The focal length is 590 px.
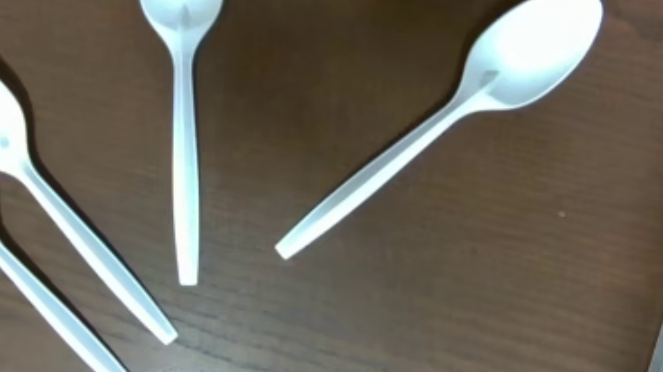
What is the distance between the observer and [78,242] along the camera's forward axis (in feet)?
0.818

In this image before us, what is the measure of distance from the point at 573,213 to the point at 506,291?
0.045 m

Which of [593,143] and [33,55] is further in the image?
[593,143]

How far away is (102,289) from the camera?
25.4 cm

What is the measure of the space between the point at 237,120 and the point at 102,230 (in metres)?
0.079

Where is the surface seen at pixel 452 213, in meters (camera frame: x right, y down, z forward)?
(0.053, 0.013, 0.270)

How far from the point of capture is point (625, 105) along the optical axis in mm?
278

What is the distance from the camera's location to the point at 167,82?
25.9 centimetres

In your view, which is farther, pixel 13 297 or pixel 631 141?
pixel 631 141

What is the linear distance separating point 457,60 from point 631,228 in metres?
0.107

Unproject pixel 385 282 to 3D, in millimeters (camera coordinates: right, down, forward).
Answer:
(23, 44, 266)

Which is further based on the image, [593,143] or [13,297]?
[593,143]

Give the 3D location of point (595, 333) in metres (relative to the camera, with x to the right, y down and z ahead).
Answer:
(0.117, 0.066, 0.274)

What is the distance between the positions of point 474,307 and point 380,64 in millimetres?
116

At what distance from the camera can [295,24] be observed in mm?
265

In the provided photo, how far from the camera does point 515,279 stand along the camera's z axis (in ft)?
0.891

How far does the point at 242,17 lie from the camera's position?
0.263m

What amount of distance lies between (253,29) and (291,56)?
0.021 m

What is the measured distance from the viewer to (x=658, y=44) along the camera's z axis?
280 millimetres

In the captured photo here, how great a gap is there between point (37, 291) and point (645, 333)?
0.275m

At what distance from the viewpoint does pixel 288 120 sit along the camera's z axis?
0.864 feet
